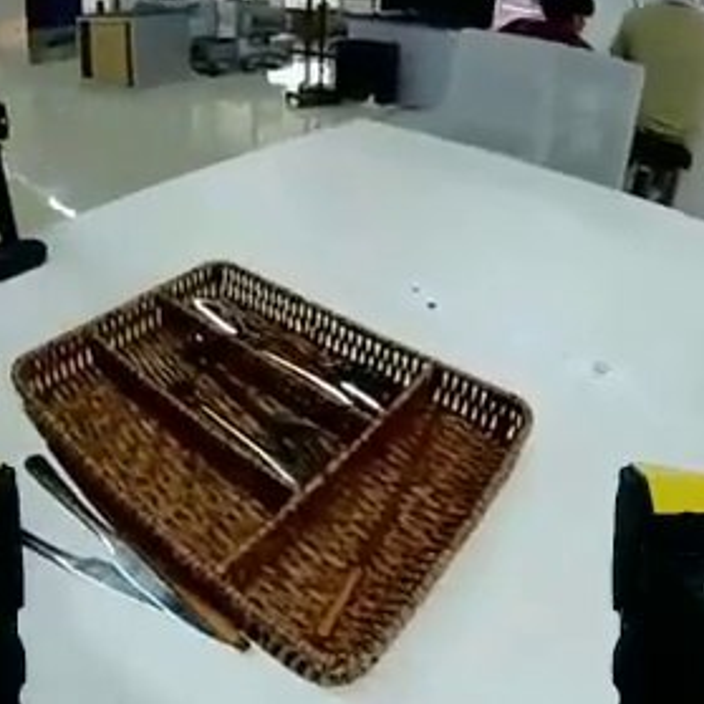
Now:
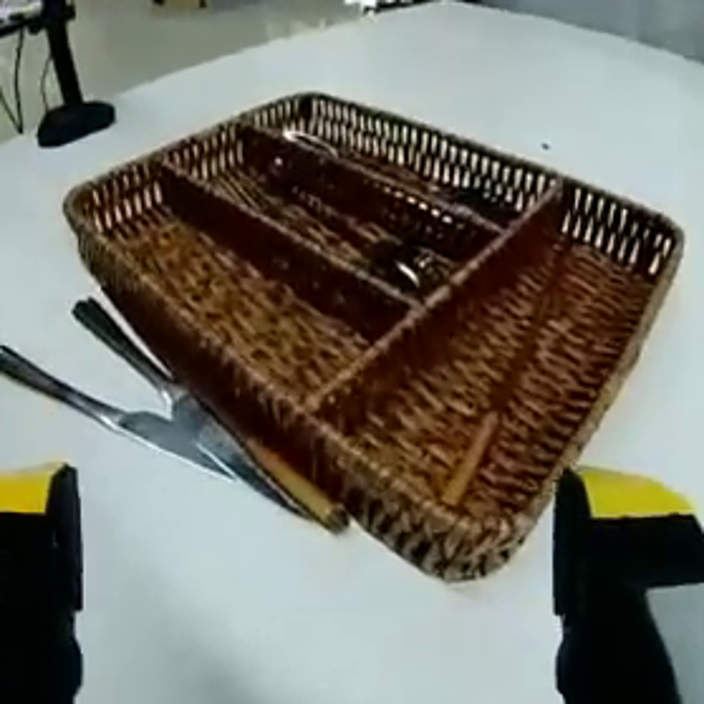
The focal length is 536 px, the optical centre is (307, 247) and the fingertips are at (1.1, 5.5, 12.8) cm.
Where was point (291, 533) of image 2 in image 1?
[207, 648]
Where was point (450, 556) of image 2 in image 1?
[321, 670]
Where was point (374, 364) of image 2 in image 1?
[265, 536]
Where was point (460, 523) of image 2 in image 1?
[328, 651]
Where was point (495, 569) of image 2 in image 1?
[358, 678]
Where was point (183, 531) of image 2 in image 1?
[130, 646]
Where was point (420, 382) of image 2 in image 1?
[303, 541]
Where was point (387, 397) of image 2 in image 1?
[277, 553]
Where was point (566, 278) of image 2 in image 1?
[431, 446]
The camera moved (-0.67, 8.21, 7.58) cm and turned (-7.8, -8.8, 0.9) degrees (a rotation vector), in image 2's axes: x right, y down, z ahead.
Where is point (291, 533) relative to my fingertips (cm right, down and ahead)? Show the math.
Same point in image 1: (207, 648)
Lens distortion: too large to triangulate
Depth ≈ 20.9 cm
Right of the camera ≈ -0.7 cm
Down from the camera ≈ 12.5 cm
From the fingertips = (right, down, depth) − fingertips = (-0.7, 12.5, 20.9) − (1.1, 5.5, 12.8) = (-1.8, 7.0, 8.1) cm
Between the fingers? no
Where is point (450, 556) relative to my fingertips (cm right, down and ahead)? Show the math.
Same point in image 1: (321, 670)
Lens distortion: too large to triangulate
Depth ≈ 17.4 cm
Right of the camera ≈ 5.4 cm
Down from the camera ≈ 11.8 cm
From the fingertips = (right, down, depth) − fingertips = (5.4, 11.8, 17.4) − (1.1, 5.5, 12.8) = (4.3, 6.3, 4.6) cm
Between the fingers? no
